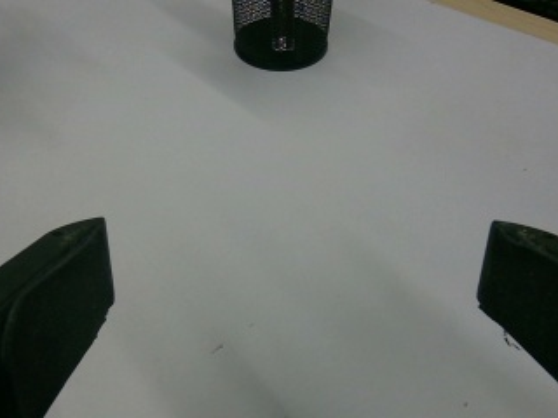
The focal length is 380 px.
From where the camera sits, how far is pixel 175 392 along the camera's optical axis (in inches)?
6.50

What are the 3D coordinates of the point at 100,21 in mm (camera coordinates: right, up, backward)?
(-177, 186, -365)

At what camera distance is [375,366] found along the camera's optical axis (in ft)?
0.57

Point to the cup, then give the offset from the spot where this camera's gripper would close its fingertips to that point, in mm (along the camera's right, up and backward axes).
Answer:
[283, 28], offset (-1, 144, -175)

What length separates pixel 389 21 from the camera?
364 mm

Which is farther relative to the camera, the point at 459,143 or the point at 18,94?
the point at 18,94

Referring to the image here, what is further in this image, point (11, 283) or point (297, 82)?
point (297, 82)

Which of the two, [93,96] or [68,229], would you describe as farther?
[93,96]

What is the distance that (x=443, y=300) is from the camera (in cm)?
19.4

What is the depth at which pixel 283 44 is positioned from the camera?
297mm

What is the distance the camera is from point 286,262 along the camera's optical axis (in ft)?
0.68

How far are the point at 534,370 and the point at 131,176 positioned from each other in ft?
0.79

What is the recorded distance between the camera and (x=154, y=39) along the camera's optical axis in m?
0.35

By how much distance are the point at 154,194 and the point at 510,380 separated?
20.9 centimetres

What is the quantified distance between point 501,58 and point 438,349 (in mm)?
268

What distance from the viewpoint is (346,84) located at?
0.30m

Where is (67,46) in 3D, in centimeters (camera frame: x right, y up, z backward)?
(-19.5, 15.0, -33.9)
